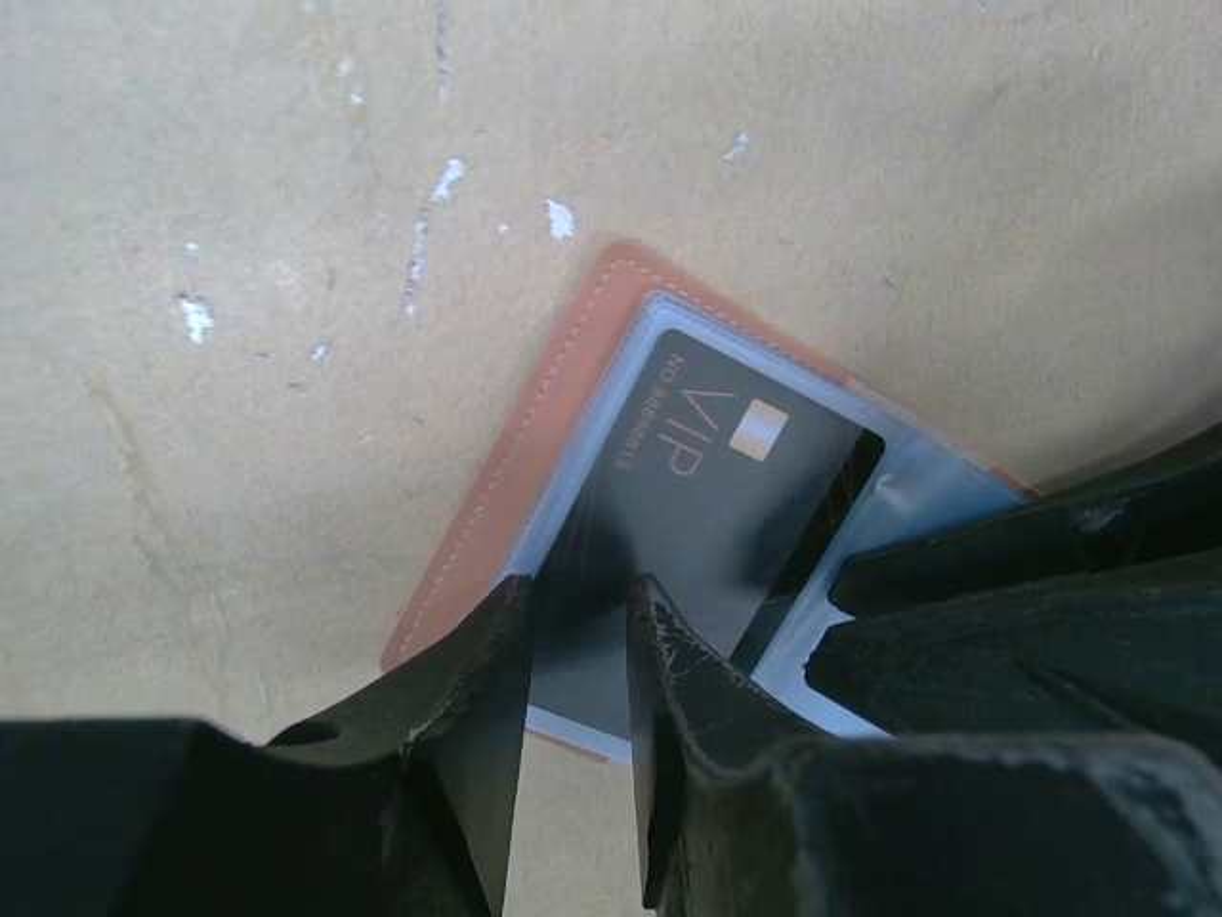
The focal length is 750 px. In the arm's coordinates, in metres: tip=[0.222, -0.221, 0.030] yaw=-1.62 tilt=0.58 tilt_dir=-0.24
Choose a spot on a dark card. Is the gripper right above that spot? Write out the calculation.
Dark card: at (736, 478)
Going straight down, the gripper lands at: (576, 572)
Offset right in the image ≈ 0.034 m
Offset up in the image ≈ 0.020 m
Image right, in the arm's axes = (cos(yaw), sin(yaw)) = (cos(-1.62), sin(-1.62)) = (-0.049, -0.999)
Image up, in the arm's axes = (-sin(yaw), cos(yaw)) = (0.999, -0.049)
Move = offset right · image right + offset up · image up = 0.034 · (-0.049, -0.999) + 0.020 · (0.999, -0.049) = (0.018, -0.035) m
Target = tip + move = (0.222, -0.221) + (0.018, -0.035) = (0.240, -0.256) m
Length of the move = √(0.018² + (-0.035)²) = 0.039 m
Lined up (within 0.02 m)? 0.039 ≥ 0.02, so no
